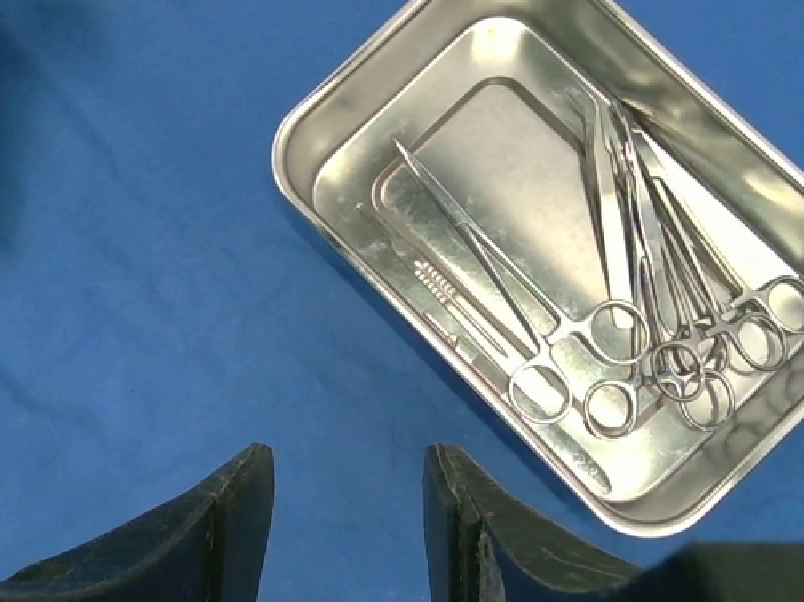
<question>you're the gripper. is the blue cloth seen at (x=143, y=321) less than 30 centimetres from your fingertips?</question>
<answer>yes</answer>
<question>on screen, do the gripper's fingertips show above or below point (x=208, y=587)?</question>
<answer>above</answer>
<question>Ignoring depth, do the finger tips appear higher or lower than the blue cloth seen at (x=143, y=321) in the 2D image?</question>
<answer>lower</answer>
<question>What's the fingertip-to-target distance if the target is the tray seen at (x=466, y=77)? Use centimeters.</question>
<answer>~23.9 centimetres</answer>
